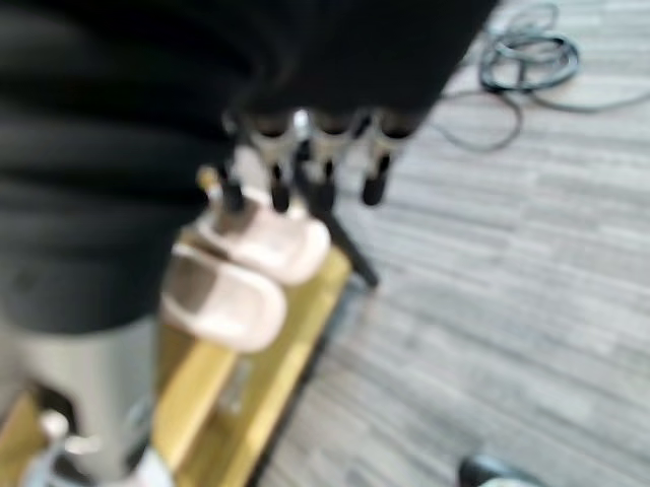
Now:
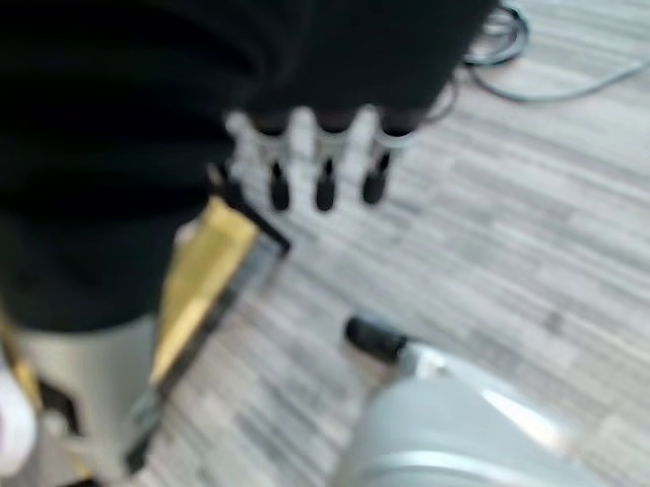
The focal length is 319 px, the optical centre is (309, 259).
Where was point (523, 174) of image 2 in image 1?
[618, 176]
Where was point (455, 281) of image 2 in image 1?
[578, 294]
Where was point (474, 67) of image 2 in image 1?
[533, 91]
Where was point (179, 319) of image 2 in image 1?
[283, 365]
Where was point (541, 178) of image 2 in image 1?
[640, 177]
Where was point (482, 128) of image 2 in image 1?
[558, 141]
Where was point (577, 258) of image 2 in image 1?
out of view
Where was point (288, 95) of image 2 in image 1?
on the gripper
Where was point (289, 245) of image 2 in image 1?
[377, 280]
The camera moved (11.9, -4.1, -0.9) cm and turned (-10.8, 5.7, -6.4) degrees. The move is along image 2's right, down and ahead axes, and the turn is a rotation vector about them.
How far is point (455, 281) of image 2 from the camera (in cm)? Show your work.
In image 1: (578, 294)
Lens distortion: small
With the camera's turn undone = (578, 294) rotated by (10.8, -5.7, 6.4) degrees = (524, 259)
Shift in x = 524 - 455 = 69 px
Pixels from centre = 524 - 309 = 215 px
Depth = (focal length × move right - pixels from centre × move ahead) / shift = (319 × 11.9 - 215 × (-0.9)) / 69 = (3796.1 - (-193.5)) / 69 = 3989.6 / 69 = 57.8 cm
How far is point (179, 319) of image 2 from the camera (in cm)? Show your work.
In image 1: (283, 365)
Lens distortion: small
With the camera's turn undone = (283, 365) rotated by (10.8, -5.7, 6.4) degrees = (244, 297)
Shift in x = 244 - 179 = 65 px
Pixels from centre = 244 - 309 = -65 px
Depth = (focal length × move right - pixels from centre × move ahead) / shift = (319 × 11.9 - (-65) × (-0.9)) / 65 = (3796.1 - 58.5) / 65 = 3737.6 / 65 = 57.5 cm
